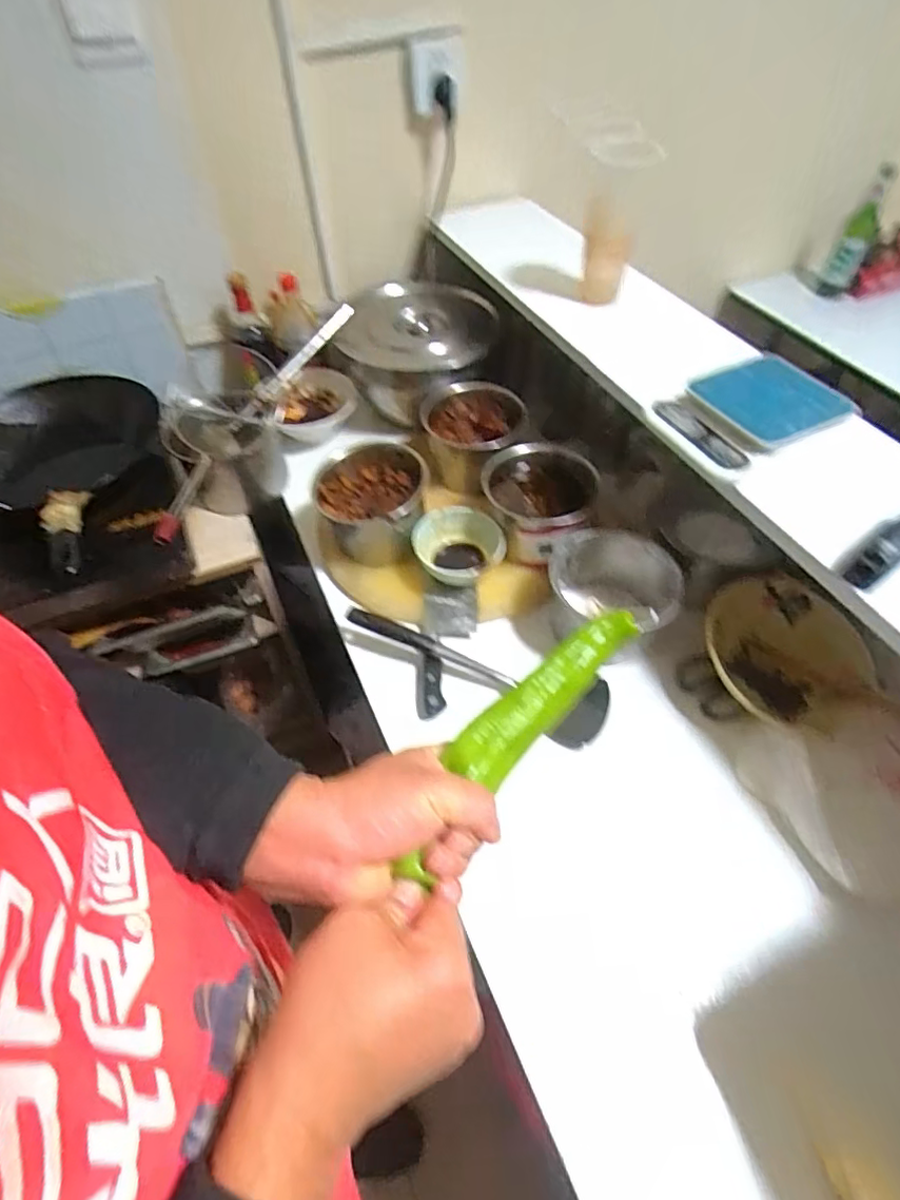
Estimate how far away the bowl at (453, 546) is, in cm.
82.0
